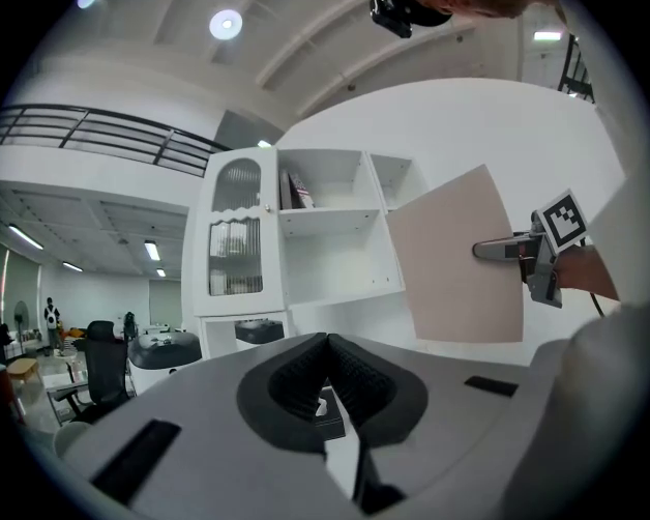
Relative to the camera, the spot at (185, 246) sits at a depth of 51.5in.
Between the box at (459, 257) and the spot at (263, 300), the greater distance from the camera belongs to the spot at (263, 300).
The segment joining the spot at (263, 300) and the box at (459, 257) has a length of 19.1in.
